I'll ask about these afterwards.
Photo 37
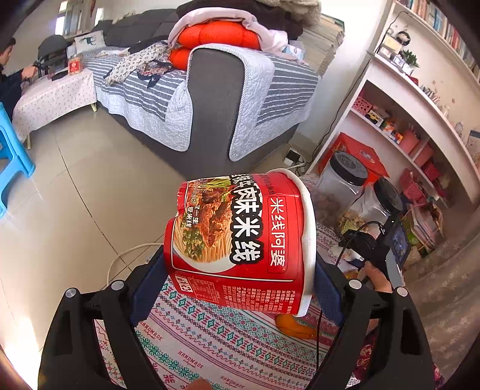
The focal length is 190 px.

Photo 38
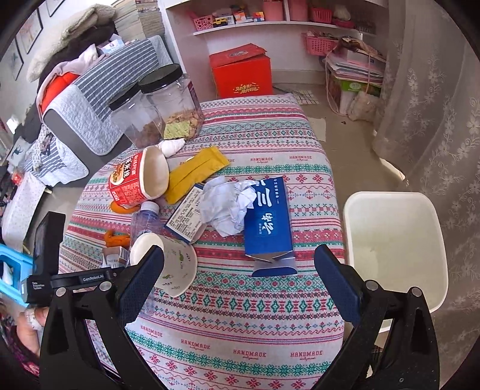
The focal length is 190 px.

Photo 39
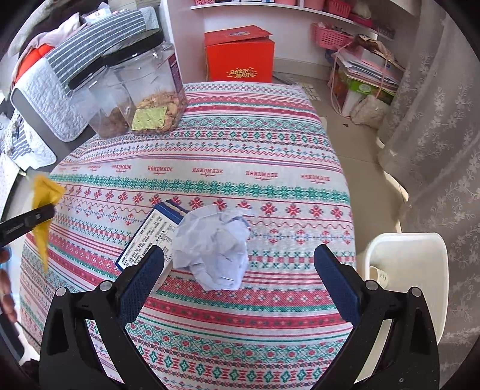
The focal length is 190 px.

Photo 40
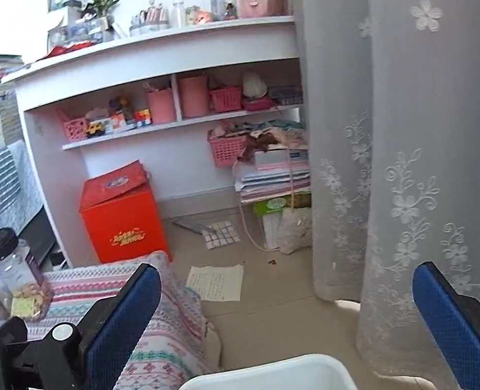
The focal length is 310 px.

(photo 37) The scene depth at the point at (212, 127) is 0.468 metres.
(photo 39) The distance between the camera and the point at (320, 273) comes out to 0.093 metres.
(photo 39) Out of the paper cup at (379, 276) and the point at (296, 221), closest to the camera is the point at (296, 221).
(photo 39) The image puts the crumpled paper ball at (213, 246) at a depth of 0.142 metres.
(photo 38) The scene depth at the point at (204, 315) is 0.203 metres.
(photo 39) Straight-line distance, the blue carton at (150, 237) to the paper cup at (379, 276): 0.426 metres.
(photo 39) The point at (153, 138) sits 0.265 metres from the camera.
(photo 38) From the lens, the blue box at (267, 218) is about 0.223 metres away.
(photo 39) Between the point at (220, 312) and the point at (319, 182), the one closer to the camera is the point at (220, 312).
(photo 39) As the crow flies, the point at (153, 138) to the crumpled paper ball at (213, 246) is 0.215 metres.
